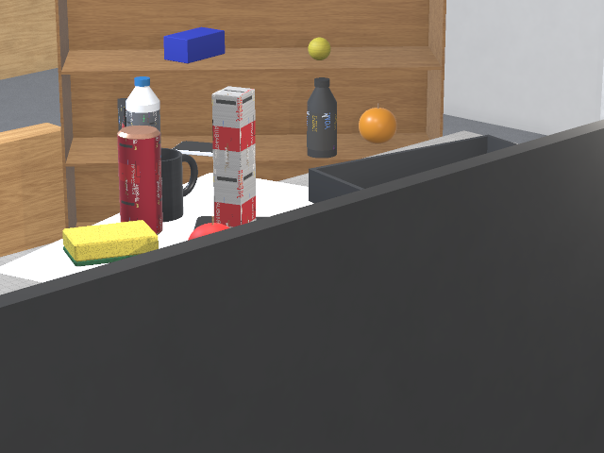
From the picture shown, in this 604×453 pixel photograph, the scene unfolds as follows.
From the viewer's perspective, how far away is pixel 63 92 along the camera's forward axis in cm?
308.7

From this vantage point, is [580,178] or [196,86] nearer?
[580,178]

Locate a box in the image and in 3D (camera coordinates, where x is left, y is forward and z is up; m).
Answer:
(234, 156), at (0.080, 1.941, 0.084)

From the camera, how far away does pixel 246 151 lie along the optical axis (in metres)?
1.954

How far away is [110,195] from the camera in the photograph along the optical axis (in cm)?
332.4

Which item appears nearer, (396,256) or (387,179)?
(396,256)

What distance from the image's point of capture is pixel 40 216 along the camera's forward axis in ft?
11.083

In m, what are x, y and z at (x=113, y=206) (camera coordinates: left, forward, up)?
(0.384, 3.331, 0.041)

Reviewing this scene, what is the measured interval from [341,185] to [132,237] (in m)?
0.308

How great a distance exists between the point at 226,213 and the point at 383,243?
2.133ft

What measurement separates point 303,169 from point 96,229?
1.378 metres

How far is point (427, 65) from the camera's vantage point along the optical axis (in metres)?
3.096

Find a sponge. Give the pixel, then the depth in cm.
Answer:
[108,242], 194.0 cm

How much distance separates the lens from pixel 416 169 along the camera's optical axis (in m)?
2.271

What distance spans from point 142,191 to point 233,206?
128 mm

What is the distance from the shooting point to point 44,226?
3.392m

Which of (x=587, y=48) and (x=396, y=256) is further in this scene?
(x=587, y=48)

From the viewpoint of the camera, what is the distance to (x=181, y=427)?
1.223m

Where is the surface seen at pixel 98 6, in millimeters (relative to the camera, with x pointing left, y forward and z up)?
(399, 3202, 432)
